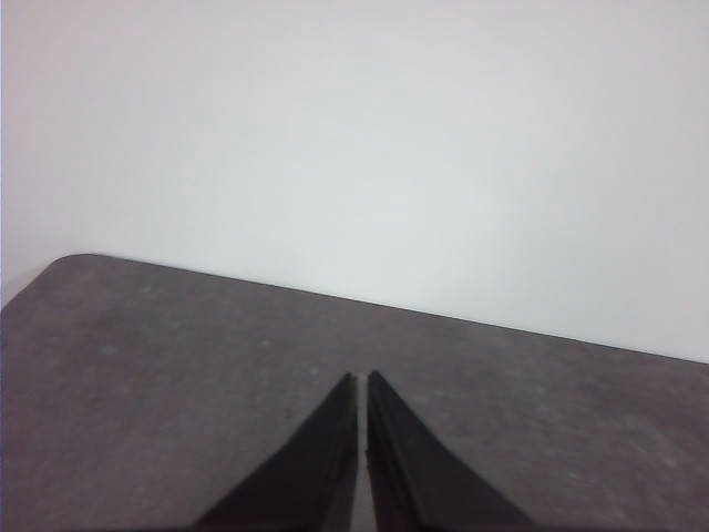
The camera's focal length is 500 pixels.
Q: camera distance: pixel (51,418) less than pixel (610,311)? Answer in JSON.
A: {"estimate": true}
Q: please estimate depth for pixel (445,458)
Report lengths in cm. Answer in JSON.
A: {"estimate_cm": 8.3}
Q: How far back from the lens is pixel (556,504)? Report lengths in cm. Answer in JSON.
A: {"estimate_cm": 54.3}
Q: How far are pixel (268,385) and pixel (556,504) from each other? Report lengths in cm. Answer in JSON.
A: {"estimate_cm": 34.4}
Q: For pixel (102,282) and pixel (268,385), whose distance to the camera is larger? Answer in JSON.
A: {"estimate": "pixel (102,282)"}
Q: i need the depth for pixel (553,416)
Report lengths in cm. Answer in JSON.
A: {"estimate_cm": 68.8}
